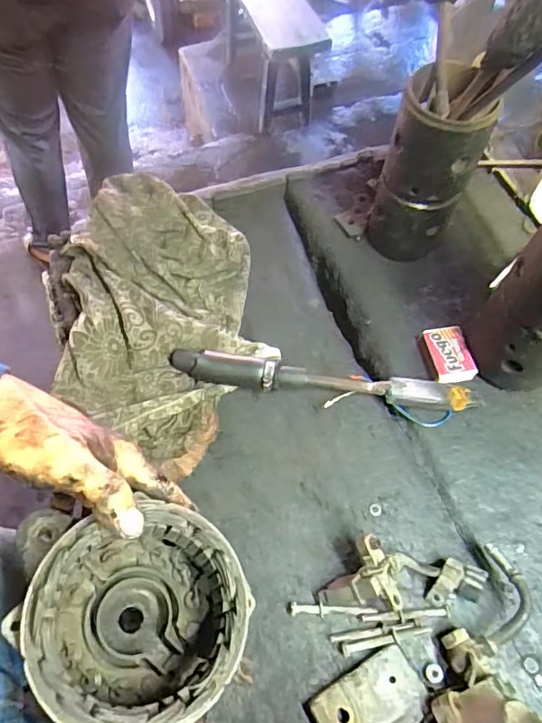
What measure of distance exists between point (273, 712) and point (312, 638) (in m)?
0.057

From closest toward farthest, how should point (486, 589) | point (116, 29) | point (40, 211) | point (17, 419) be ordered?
point (17, 419) → point (486, 589) → point (116, 29) → point (40, 211)

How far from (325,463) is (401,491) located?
70 mm

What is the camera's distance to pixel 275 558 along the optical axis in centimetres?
42.7

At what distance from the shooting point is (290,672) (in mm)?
383

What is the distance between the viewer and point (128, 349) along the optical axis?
498mm

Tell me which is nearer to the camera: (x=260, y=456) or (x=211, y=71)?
(x=260, y=456)

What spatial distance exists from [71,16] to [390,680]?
1220 mm

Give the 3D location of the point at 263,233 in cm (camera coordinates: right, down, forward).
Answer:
(-0.8, -14.2, 56.7)

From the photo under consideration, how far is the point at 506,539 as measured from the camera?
0.420 meters

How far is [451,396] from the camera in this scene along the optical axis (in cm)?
45.7

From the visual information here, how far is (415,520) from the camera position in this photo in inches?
17.07

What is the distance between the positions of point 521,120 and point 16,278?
4.669ft

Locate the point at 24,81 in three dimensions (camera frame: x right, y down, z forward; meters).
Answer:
(-0.521, -0.593, 1.078)

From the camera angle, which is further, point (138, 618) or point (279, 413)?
point (279, 413)

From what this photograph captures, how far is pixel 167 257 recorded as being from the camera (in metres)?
0.537

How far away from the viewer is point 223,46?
252.6 centimetres

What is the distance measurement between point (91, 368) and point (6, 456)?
0.633ft

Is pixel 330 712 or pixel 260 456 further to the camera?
pixel 260 456

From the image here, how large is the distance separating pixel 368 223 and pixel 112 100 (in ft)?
3.283

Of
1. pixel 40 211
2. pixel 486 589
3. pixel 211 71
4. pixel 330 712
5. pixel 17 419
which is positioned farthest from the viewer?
pixel 211 71

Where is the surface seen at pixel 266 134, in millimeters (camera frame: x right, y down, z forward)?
(-18, -1020, 2285)

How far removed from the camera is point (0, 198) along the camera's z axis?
2.036 metres
